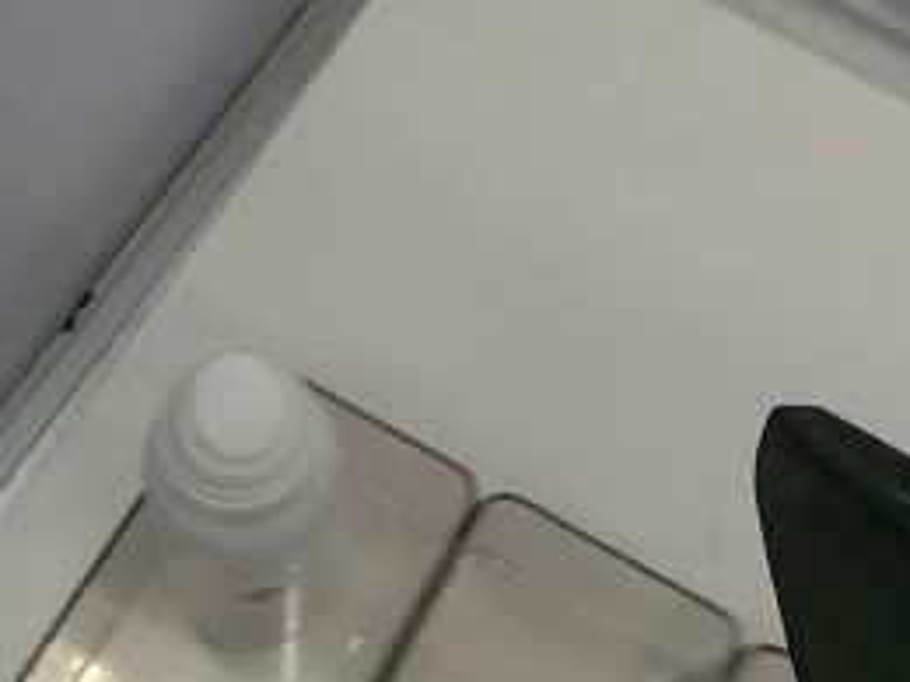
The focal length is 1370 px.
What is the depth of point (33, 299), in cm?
43.8
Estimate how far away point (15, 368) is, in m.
0.448
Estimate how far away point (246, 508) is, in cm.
26.3
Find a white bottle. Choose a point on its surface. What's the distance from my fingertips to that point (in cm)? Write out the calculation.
Where the fingertips would meet: at (355, 429), depth ≈ 14.9 cm
White bottle: at (246, 459), depth ≈ 25.5 cm
Ahead = object depth − fingertip depth = 25.5 − 14.9 = 10.6 cm
Right of the fingertips ≈ -2.4 cm
Down from the fingertips ≈ 1.8 cm
Distance = √(ahead² + right² + down²) = √(10.6² + (-2.4)² + 1.8²) = 11.0 cm
